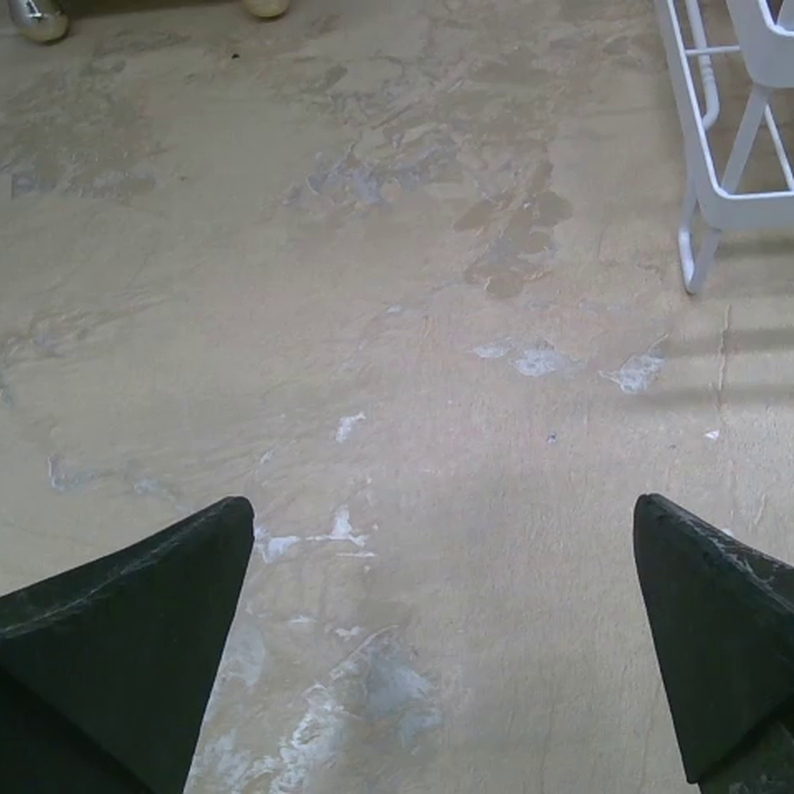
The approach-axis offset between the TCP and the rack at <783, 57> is 8.0 cm.
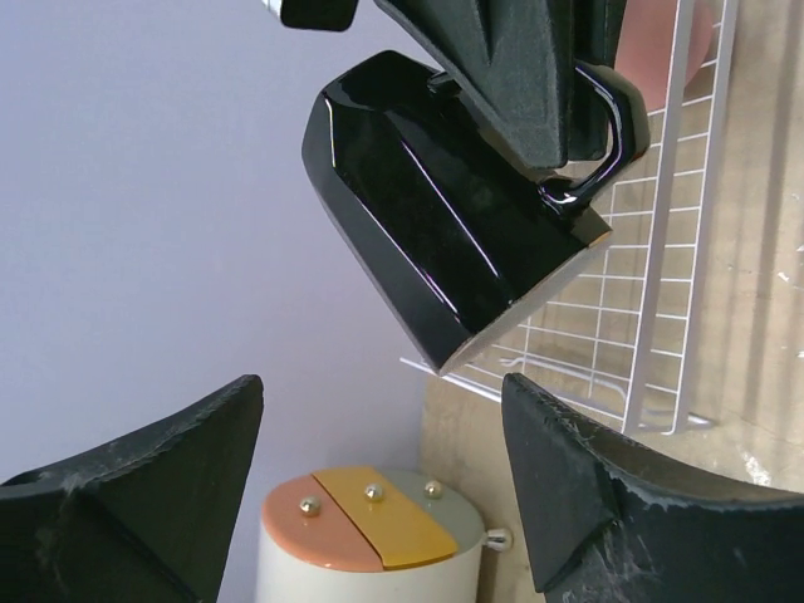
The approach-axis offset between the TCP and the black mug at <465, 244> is 3.5 cm.
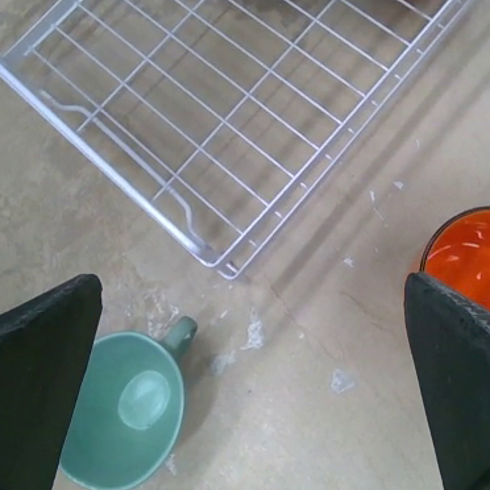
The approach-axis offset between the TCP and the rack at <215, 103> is 26.9 cm.
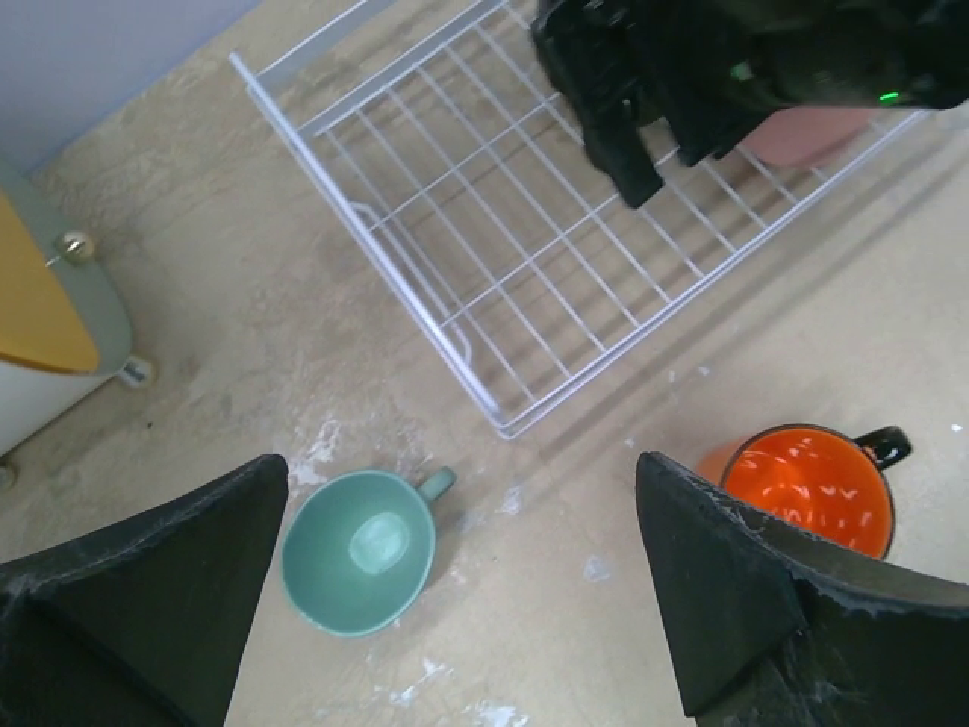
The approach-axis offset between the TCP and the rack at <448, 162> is 33.8 cm.
